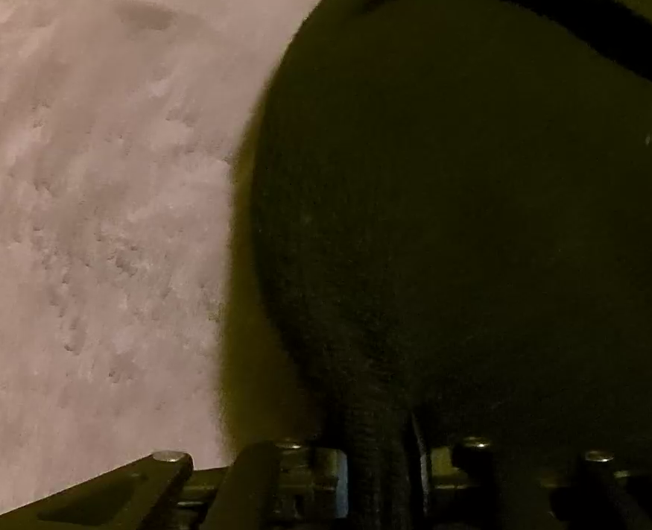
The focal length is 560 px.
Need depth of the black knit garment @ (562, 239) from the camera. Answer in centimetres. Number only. 20.6
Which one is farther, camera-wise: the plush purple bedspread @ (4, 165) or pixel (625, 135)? pixel (625, 135)
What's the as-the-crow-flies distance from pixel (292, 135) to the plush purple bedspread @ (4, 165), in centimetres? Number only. 11.6
